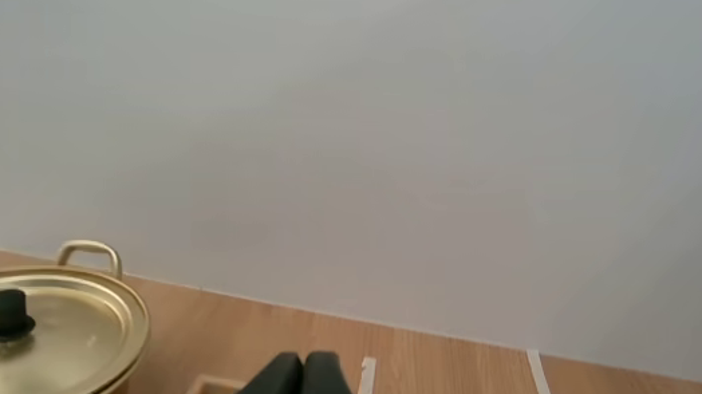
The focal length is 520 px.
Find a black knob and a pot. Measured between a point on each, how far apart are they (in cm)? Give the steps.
Black knob: at (11, 323), depth ≈ 32.3 cm
Pot: at (38, 346), depth ≈ 32.6 cm
Offset in the image plane ≈ 2.1 cm
Depth offset = 32.6 − 32.3 = 0.3 cm
Total distance = √(offset in the image plane² + depth offset²) = √(2.1² + 0.3²) = 2.1 cm
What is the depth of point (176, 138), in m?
0.483
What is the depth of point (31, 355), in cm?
31.8
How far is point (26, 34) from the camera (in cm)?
45.4
